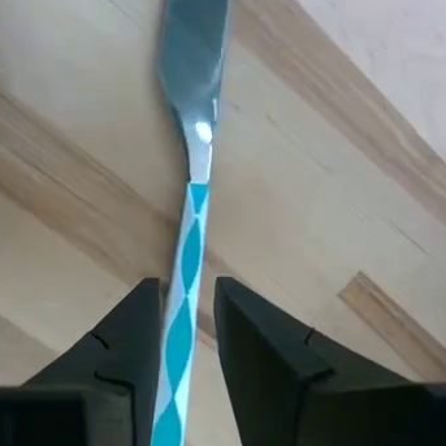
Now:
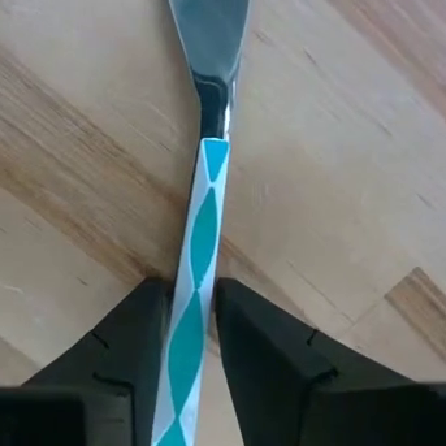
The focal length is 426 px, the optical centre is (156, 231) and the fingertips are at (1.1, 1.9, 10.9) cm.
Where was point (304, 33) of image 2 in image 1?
[265, 102]
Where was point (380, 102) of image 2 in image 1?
[323, 150]
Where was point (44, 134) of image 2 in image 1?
[75, 183]
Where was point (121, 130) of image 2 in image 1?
[131, 175]
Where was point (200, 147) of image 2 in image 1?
[187, 189]
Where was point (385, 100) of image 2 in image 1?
[327, 149]
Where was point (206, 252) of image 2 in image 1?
[193, 267]
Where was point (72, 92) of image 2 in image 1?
[97, 152]
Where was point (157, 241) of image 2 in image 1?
[160, 258]
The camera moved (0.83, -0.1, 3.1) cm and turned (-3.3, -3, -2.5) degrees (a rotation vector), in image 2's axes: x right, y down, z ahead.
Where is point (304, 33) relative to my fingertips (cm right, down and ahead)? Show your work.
Same point in image 1: (265, 102)
Lens distortion: small
Without the rotation = (265, 102) rotated by (3.3, 3, 2.5) degrees = (298, 78)
Parallax in y = 78 − 33 = 45 px
Pixels from centre = 78 − 231 = -153 px
Depth = (focal length × move down − pixels from centre × move ahead) / parallax = (426 × (-0.1) − (-153) × 3.1) / 45 = (-42.6 − (-474.3)) / 45 = 431.7 / 45 = 9.6 cm
Right of the camera = (x − centre x) × depth / focal length = (304 − 156) × 9.6 / 426 = 3.3 cm
Down from the camera = (y − centre y) × depth / focal length = (33 − 231) × 9.6 / 426 = -4.5 cm
From the fingertips = (right, down, depth) − fingertips = (3.3, -4.5, 9.6) − (1.1, 1.9, 10.9) = (2.2, -6.4, -1.3) cm
Would the fingertips close on that exact spot? no
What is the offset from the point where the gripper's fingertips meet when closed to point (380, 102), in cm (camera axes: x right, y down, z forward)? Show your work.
Same point in image 1: (323, 150)
Lens distortion: small
Without the rotation = (323, 150) rotated by (3.3, 3, 2.5) degrees = (356, 130)
Parallax in y = 130 − 102 = 28 px
Pixels from centre = 130 − 231 = -101 px
Depth = (focal length × move down − pixels from centre × move ahead) / parallax = (426 × (-0.1) − (-101) × 3.1) / 28 = (-42.6 − (-313.1)) / 28 = 270.5 / 28 = 9.7 cm
Right of the camera = (x − centre x) × depth / focal length = (380 − 156) × 9.7 / 426 = 5.1 cm
Down from the camera = (y − centre y) × depth / focal length = (102 − 231) × 9.7 / 426 = -2.9 cm
From the fingertips = (right, down, depth) − fingertips = (5.1, -2.9, 9.7) − (1.1, 1.9, 10.9) = (4.0, -4.8, -1.2) cm
Would the fingertips close on that exact spot? no
